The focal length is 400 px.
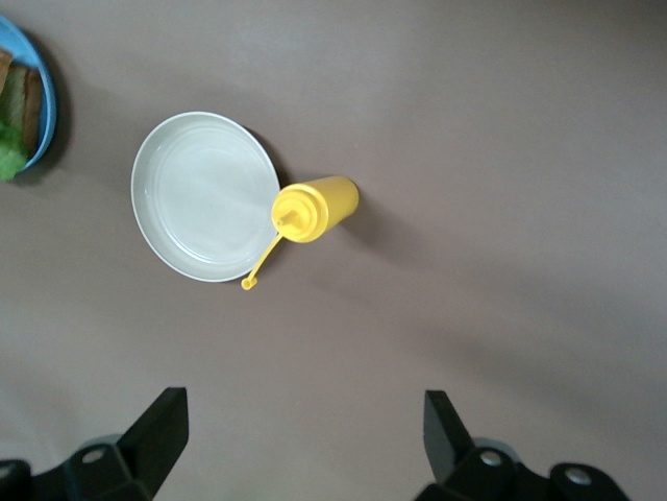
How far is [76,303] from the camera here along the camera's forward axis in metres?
0.59

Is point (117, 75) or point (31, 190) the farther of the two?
point (31, 190)

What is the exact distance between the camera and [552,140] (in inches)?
15.32

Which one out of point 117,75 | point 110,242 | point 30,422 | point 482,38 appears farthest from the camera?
point 30,422

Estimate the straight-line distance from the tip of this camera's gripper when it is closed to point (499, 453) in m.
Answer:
0.08

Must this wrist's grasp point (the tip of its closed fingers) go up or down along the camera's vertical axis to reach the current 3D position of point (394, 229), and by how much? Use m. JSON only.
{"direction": "up", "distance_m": 0.085}

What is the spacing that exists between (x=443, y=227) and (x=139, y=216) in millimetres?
369

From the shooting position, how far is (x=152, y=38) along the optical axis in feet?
1.54

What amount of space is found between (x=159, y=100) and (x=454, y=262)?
39.7 centimetres

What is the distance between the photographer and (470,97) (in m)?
0.40

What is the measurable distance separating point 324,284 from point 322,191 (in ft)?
0.58

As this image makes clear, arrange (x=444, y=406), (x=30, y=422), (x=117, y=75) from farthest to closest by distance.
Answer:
(x=30, y=422) → (x=117, y=75) → (x=444, y=406)

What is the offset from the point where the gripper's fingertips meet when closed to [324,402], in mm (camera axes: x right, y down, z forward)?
(-4, 135, 359)

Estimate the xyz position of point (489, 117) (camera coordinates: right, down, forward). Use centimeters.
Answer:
(15.2, -13.4, 39.9)

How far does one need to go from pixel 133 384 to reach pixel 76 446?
0.19m

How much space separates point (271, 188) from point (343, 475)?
39.2cm

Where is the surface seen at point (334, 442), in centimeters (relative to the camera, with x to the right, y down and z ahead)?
(-0.3, 25.2, 53.3)

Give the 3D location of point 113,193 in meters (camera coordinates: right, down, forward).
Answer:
(-0.297, -0.078, 0.534)

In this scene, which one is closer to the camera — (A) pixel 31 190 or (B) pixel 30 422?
(A) pixel 31 190

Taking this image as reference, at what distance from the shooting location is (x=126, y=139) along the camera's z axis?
0.51 m

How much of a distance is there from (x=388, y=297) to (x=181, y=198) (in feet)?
0.92

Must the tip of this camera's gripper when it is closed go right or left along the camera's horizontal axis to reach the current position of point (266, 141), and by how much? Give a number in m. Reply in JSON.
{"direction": "left", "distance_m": 0.069}

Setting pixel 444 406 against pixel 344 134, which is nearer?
pixel 444 406

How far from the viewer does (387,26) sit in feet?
1.33

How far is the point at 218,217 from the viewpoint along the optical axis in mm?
494

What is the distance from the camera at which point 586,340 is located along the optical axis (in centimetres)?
42.2

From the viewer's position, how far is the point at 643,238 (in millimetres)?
388
